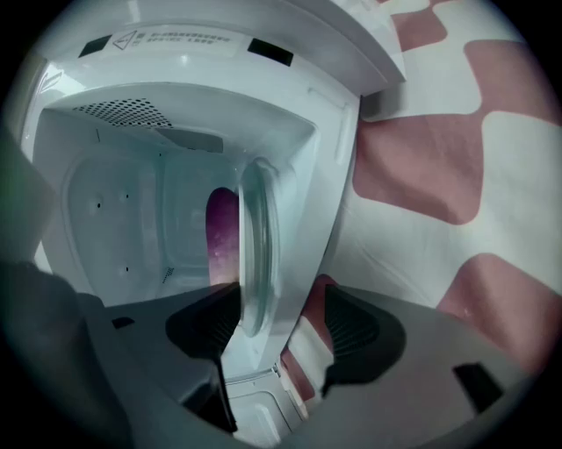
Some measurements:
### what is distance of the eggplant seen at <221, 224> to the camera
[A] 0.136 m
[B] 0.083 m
A

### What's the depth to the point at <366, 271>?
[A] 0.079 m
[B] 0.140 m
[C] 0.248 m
A

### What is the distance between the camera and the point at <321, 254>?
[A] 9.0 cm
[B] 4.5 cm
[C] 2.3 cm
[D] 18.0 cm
A

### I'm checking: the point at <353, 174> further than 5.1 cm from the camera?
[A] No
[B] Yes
B

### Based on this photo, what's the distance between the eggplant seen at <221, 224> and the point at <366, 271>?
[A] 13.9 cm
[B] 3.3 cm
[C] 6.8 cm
A

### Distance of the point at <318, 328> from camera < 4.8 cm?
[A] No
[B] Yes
A

